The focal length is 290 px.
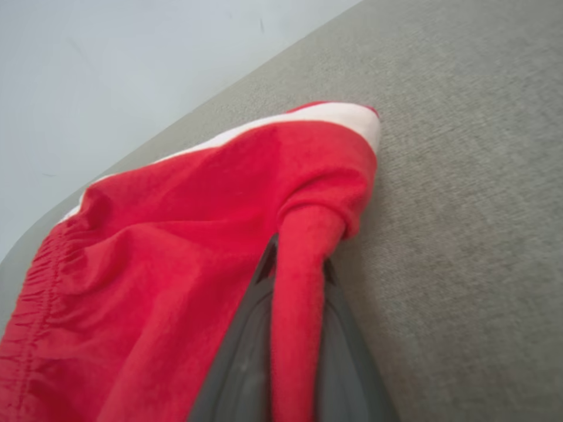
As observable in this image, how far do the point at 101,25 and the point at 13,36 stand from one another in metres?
0.13

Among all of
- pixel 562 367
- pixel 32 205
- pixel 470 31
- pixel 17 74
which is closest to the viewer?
pixel 562 367

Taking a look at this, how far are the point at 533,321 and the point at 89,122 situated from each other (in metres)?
0.63

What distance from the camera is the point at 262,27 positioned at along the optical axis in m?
0.40

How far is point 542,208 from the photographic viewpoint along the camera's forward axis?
8.2cm

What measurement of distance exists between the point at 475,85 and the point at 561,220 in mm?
71

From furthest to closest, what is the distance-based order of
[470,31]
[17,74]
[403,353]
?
[17,74] → [470,31] → [403,353]

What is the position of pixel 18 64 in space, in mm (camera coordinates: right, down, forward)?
(-399, -222, 443)

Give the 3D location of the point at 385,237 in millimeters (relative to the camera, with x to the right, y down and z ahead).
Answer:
(40, 10, 107)

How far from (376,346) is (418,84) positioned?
4.85 inches

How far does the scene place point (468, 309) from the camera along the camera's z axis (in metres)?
0.08

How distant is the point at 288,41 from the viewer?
41.6cm

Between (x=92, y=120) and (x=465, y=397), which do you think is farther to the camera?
(x=92, y=120)

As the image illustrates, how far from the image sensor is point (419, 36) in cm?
16.0

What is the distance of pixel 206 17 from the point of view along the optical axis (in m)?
0.40

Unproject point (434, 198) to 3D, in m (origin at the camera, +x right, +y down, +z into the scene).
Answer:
(0.057, -0.005, 0.103)

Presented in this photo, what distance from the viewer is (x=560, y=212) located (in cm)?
7.9

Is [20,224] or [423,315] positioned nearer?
[423,315]

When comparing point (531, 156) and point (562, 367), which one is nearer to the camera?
point (562, 367)

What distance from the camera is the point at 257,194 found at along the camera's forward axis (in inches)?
4.32

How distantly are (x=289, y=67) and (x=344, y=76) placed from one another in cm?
7.8

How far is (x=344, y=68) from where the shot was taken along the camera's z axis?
18.3cm

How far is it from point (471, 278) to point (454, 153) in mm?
50
